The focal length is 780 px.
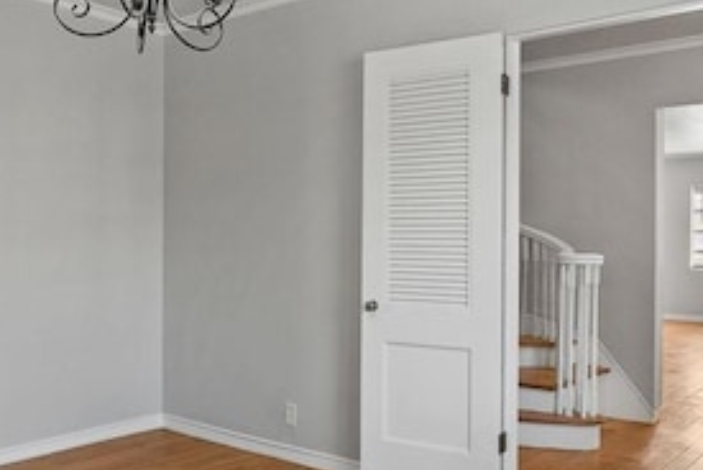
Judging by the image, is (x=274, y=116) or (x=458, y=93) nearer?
(x=458, y=93)

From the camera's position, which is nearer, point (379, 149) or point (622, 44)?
point (379, 149)

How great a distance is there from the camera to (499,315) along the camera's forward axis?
11.9ft

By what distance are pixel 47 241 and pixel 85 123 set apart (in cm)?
77

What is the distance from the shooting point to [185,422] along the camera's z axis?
5.03 metres

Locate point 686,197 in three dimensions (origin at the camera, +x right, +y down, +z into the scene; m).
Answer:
(5.30, -0.58, 12.82)

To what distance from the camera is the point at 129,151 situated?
195 inches

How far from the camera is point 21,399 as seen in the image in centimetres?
434

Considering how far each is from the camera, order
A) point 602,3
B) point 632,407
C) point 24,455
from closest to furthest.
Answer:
point 602,3 < point 24,455 < point 632,407

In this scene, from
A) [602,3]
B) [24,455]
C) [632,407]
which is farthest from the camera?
[632,407]

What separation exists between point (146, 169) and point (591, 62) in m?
3.49

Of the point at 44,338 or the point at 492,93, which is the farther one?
the point at 44,338

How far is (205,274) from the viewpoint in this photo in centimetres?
493

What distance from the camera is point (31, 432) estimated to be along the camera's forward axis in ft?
14.4

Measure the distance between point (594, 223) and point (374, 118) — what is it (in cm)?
281

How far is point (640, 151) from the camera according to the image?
596 cm

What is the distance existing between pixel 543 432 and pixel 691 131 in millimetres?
5927

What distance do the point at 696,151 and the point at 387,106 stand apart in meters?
9.62

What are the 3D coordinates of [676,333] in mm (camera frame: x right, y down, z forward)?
(4537, 1398, 11260)

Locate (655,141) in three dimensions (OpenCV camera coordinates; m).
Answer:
(2.21, -0.68, 5.89)

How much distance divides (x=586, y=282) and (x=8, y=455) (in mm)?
3714

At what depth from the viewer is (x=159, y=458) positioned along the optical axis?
4.43 metres

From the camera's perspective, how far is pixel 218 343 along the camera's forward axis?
15.9 ft
